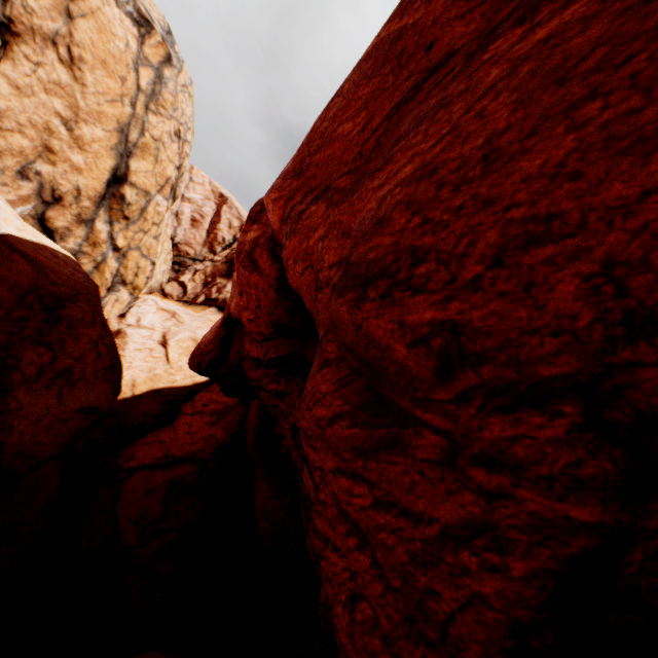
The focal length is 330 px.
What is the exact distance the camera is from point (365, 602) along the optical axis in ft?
10.4

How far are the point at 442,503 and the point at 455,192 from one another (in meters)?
2.48

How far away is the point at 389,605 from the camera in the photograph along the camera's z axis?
9.84 ft

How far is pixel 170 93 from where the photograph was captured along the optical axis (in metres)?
19.0

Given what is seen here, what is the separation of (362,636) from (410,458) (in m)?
1.75

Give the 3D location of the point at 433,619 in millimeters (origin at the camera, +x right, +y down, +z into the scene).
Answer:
(846, 2354, 2666)

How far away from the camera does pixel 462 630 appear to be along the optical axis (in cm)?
248

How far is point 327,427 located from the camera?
3.81 metres

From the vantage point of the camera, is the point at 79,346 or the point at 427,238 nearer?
the point at 427,238

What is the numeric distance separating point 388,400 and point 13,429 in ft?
17.8

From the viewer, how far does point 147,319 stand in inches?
826

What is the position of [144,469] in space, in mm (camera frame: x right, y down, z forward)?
(-9291, 7065, 16562)

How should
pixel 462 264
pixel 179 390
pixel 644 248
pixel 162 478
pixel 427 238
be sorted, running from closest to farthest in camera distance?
pixel 644 248 < pixel 462 264 < pixel 427 238 < pixel 162 478 < pixel 179 390

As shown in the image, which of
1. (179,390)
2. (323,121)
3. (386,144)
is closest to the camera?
(386,144)

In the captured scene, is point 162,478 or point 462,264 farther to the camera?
point 162,478

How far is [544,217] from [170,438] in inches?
790

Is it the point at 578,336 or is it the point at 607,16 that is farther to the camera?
the point at 607,16

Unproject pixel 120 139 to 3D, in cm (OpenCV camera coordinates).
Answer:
(-1077, -981, 1702)

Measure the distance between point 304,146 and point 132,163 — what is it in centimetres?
1779

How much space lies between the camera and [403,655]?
2.74 m

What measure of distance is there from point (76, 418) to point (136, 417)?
48.2ft

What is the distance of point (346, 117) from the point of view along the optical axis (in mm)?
4363

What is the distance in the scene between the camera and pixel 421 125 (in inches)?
122
